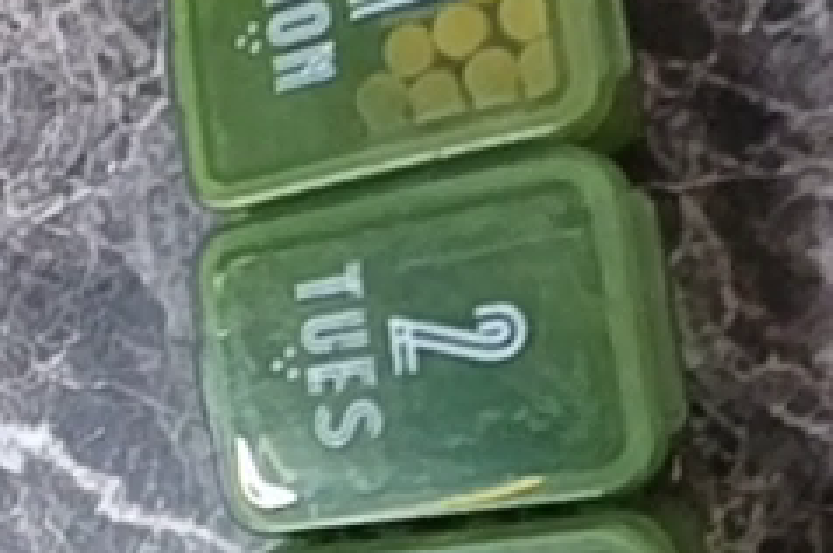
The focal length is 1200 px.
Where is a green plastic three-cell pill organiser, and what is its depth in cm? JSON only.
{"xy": [449, 341], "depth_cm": 9.7}
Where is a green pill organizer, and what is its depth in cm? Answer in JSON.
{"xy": [407, 12], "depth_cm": 9.7}
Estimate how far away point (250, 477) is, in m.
0.103
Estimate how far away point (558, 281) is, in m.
0.094
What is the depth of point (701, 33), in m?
0.114
